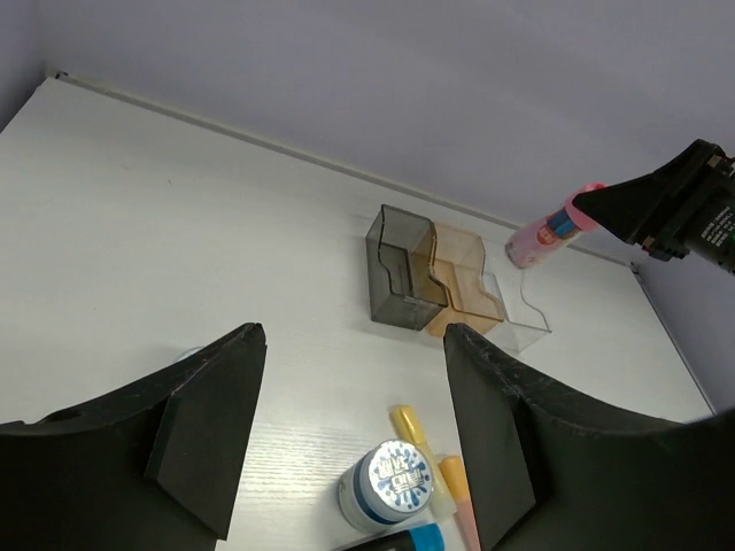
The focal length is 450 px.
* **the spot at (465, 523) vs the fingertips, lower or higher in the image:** Lower.
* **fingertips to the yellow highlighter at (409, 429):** 35.9 cm.
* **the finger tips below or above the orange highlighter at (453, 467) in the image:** Above.
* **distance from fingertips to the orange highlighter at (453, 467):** 37.5 cm.
